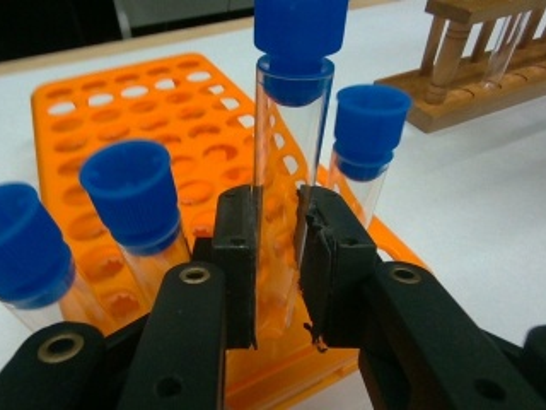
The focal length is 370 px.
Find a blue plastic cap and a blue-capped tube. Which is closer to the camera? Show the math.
Blue plastic cap: pixel (17, 269), depth ≈ 5.9 cm
Blue-capped tube: pixel (374, 106), depth ≈ 7.9 cm
Depths: 5.9 < 7.9
Closer: blue plastic cap
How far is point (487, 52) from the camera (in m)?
0.34
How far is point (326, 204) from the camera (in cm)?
8.6
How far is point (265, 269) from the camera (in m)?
0.08
